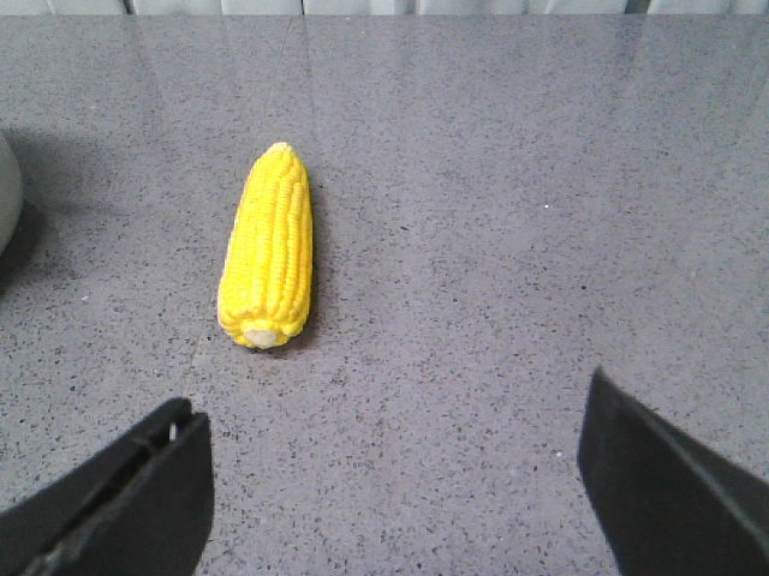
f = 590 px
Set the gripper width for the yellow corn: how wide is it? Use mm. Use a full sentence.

The physical width of the yellow corn comes out to 48 millimetres.

